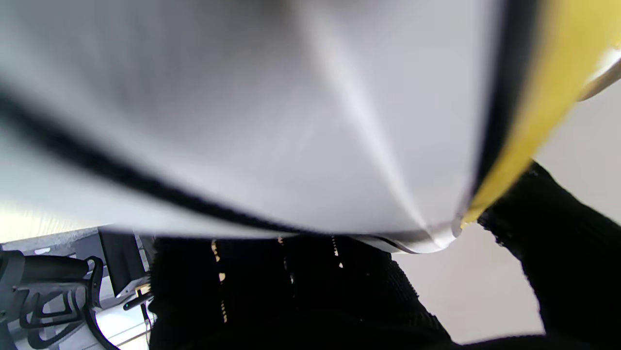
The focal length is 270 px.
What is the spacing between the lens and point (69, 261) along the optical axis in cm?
102.6

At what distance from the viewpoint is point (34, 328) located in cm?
85.4

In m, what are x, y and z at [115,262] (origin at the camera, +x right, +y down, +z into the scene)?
(-0.818, 0.363, 1.067)

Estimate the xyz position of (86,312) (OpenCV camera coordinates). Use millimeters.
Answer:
(-866, 523, 980)

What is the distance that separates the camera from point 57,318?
91.3 centimetres

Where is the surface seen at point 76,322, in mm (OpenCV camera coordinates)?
(-880, 547, 953)

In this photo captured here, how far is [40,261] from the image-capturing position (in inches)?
36.38

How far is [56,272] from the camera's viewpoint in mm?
941

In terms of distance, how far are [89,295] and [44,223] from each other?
0.94 meters

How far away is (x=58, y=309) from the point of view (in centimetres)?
92.2

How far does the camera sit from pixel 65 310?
3.078 feet

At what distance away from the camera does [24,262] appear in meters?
0.87

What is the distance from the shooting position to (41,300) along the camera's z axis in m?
0.88
